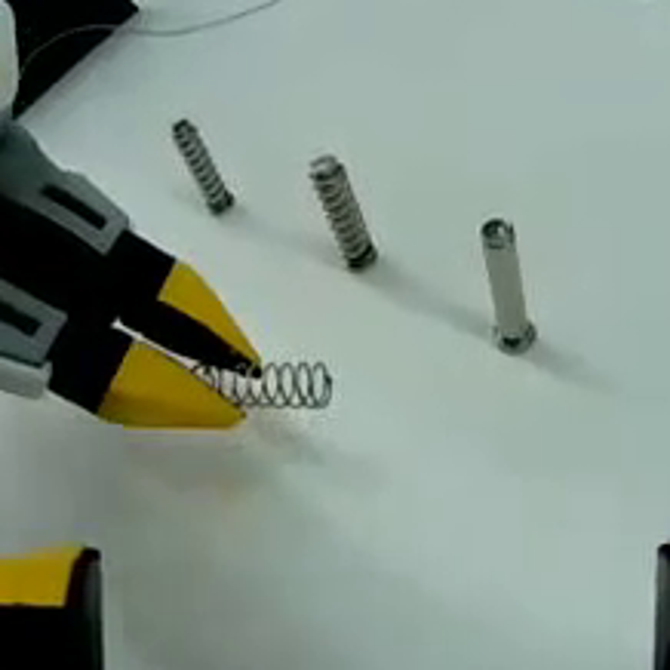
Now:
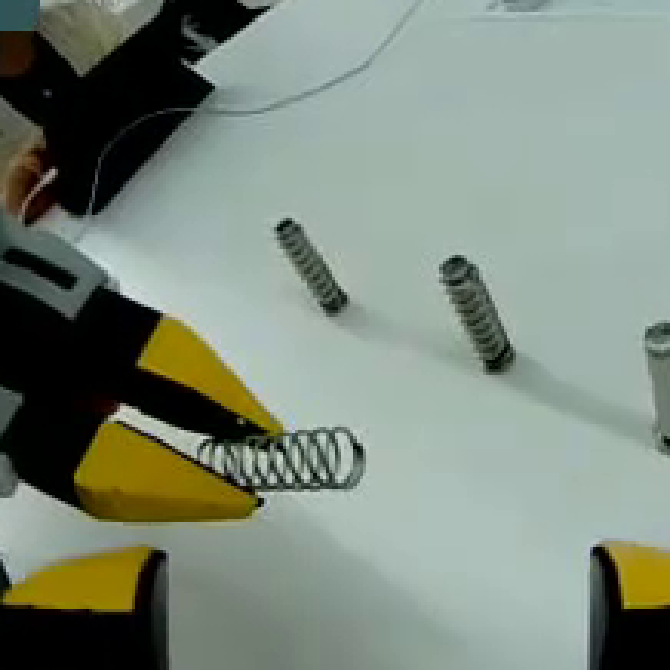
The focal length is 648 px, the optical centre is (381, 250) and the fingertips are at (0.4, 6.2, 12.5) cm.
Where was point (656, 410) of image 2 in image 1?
[495, 308]
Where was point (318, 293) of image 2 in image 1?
[206, 193]
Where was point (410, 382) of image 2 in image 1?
[283, 278]
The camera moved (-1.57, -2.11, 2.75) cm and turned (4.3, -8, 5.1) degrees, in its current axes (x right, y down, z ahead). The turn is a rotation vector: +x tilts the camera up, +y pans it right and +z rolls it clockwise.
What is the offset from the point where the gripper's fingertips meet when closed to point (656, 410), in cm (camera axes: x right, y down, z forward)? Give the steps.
Match in image 1: (495, 308)
Lens distortion: too large to triangulate
Depth by eye: about 20.1 cm
Right of the camera: about 9.3 cm
Down from the camera: about 5.4 cm
Offset = (right, down, depth) - fingertips = (9.3, 5.4, 20.1) - (0.4, 6.2, 12.5) = (8.9, -0.8, 7.6) cm
Between the fingers? no
